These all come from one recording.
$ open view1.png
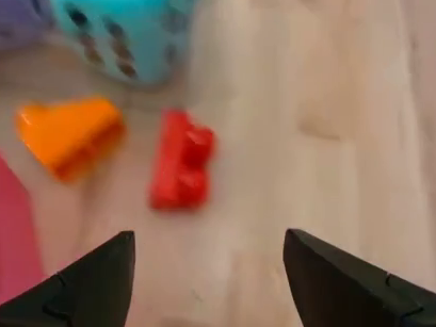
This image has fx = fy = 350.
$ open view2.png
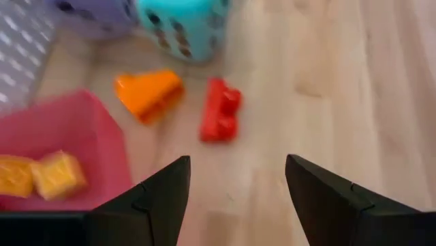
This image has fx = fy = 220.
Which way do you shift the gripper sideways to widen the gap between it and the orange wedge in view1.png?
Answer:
right
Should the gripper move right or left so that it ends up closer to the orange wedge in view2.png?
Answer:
left
